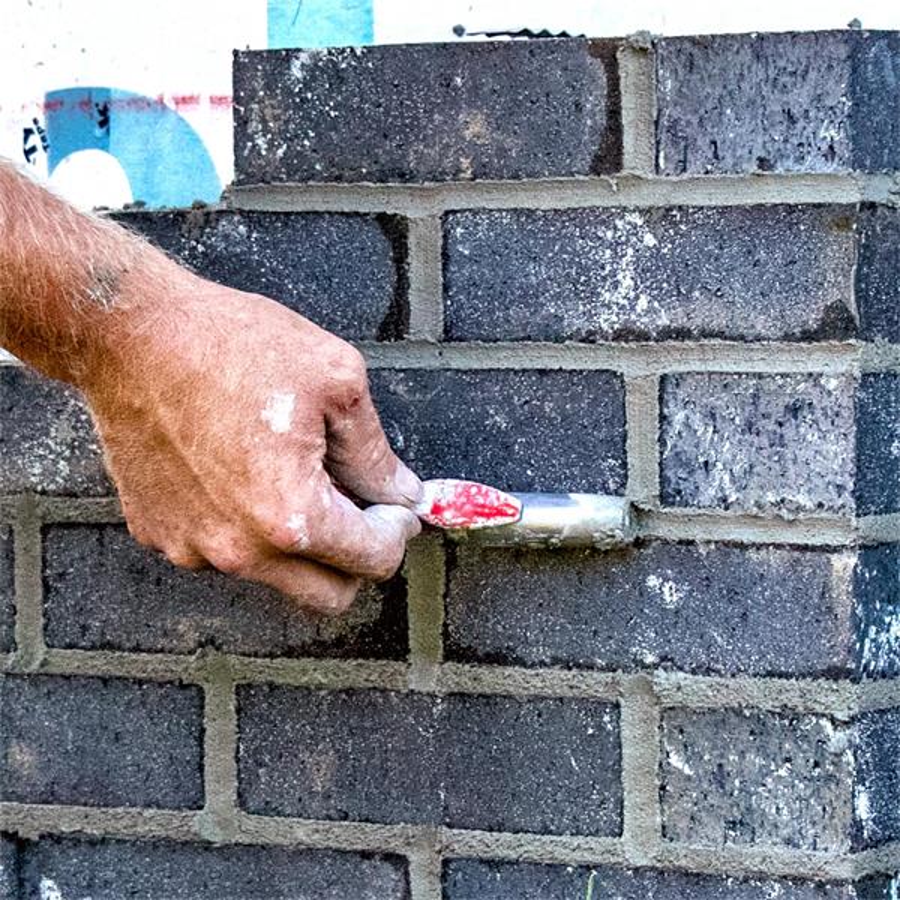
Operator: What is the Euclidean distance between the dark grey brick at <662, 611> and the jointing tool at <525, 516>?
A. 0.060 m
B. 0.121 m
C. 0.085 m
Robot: C. 0.085 m
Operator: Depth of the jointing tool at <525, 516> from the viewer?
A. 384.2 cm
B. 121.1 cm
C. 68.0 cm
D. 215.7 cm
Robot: B. 121.1 cm
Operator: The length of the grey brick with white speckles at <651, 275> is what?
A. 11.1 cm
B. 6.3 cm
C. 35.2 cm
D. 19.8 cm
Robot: D. 19.8 cm
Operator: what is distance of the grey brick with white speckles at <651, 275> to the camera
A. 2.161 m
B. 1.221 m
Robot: B. 1.221 m
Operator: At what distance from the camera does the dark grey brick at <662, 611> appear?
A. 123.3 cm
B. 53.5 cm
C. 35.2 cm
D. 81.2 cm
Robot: A. 123.3 cm
